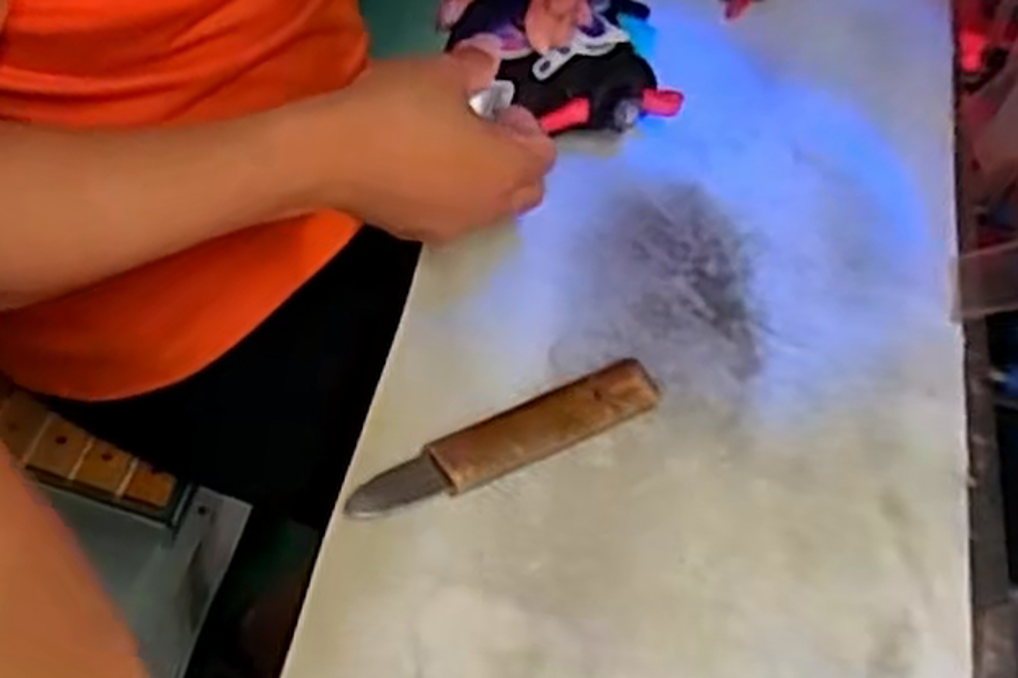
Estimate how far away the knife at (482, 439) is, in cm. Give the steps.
Edges: (344, 512), (652, 379)
Physical size across the view ≈ 15.5 cm
Apparent size = √((652 − 344)² + (512 − 379)²) = 335 px
Focal length ≈ 1190 px
Depth = focal length × physical size / apparent size = 1190 × 15.5 / 335 = 55.1 cm
